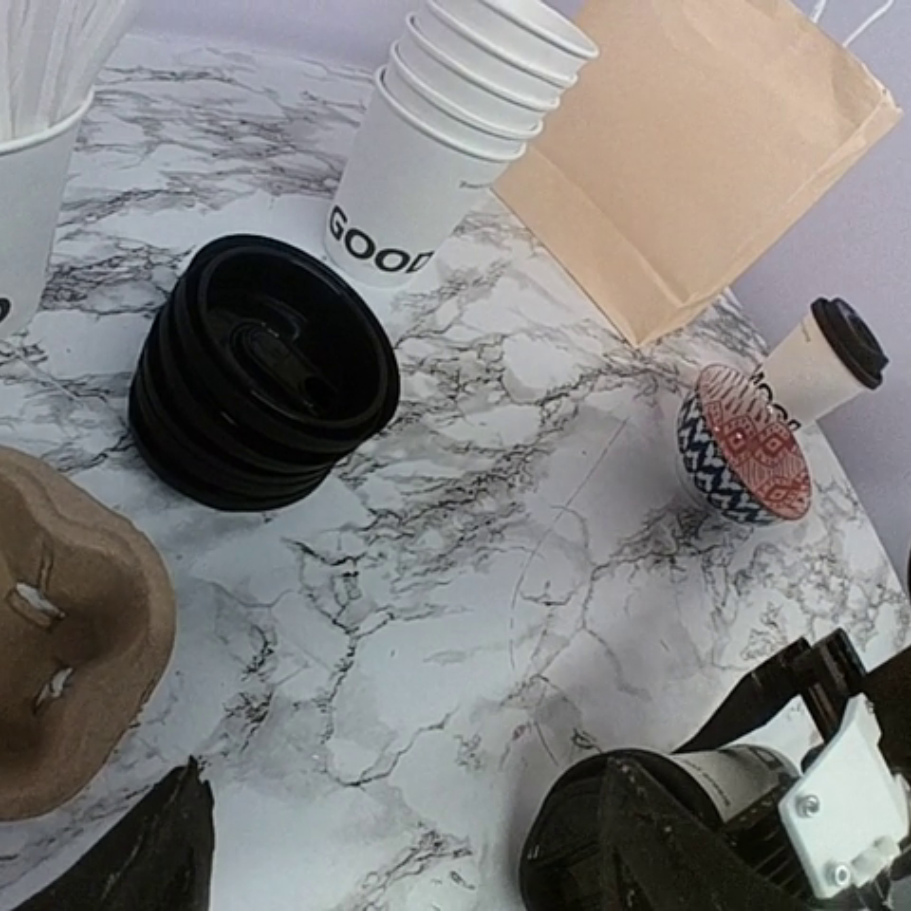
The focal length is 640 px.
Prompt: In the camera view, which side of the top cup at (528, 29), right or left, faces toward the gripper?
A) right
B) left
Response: B

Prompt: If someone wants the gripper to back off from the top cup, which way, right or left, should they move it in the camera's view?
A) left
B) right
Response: A

